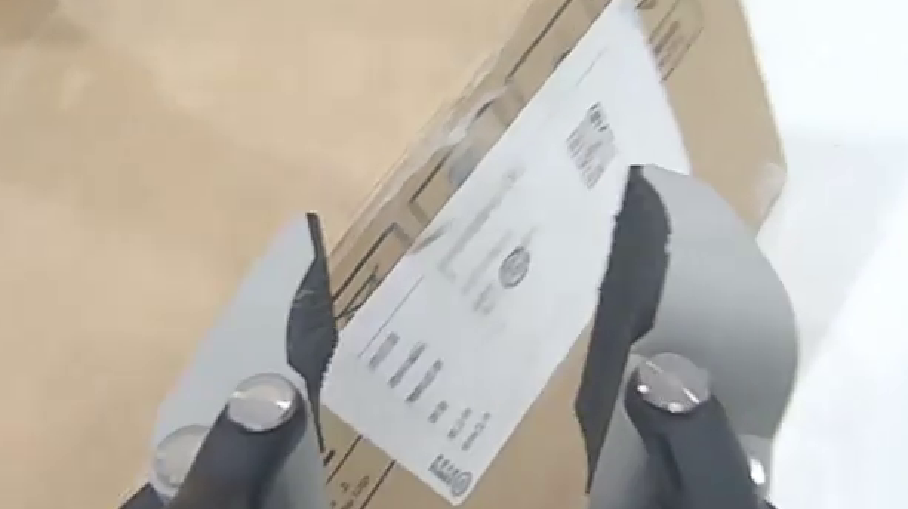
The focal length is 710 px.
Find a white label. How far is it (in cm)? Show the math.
Pixel: (461, 336)
Endpoints: (379, 447), (658, 70)
Apparent span = sqrt((658 - 379)^2 + (447 - 70)^2) = 469 px
Actual span: about 13.0 cm
Distance from the camera = focal length * actual span / apparent span = 710 * 13.0 / 469 = 19.7 cm
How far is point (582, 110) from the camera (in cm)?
18.8
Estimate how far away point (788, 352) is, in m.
0.088
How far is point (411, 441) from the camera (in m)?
0.179
